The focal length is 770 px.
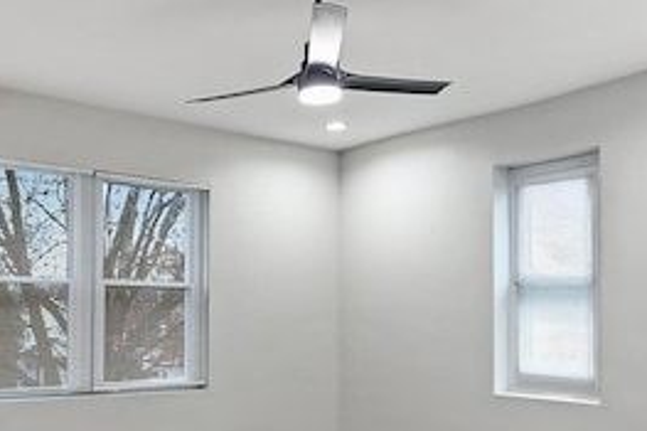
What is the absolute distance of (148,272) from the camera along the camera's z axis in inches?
203

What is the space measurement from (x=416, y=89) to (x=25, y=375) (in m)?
2.90

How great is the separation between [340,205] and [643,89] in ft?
7.90

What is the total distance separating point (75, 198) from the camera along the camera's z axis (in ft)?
15.9

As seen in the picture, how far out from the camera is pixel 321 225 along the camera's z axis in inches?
241

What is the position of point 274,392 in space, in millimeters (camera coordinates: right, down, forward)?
(-375, 1338, 5667)

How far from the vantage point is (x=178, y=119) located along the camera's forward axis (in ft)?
17.5

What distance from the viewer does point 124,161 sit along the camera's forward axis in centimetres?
504

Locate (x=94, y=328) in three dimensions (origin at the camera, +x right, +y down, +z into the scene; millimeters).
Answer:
(-1479, 726, 4773)

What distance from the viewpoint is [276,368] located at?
571 cm

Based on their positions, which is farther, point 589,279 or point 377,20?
point 589,279

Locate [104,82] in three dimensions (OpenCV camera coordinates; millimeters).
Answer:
(-1277, -758, 4475)

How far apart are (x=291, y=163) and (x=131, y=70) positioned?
1946mm

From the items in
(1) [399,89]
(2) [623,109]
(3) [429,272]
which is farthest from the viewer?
(3) [429,272]

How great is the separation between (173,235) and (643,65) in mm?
3008

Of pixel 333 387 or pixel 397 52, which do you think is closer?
pixel 397 52

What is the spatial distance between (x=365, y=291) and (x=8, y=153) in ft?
9.19

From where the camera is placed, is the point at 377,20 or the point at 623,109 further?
the point at 623,109

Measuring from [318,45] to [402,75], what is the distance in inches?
58.6

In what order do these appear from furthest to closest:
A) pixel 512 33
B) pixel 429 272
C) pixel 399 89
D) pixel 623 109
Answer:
pixel 429 272 → pixel 623 109 → pixel 512 33 → pixel 399 89

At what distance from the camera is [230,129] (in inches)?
220

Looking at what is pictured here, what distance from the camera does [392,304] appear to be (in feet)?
18.8

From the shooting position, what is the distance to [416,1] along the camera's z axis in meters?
3.53
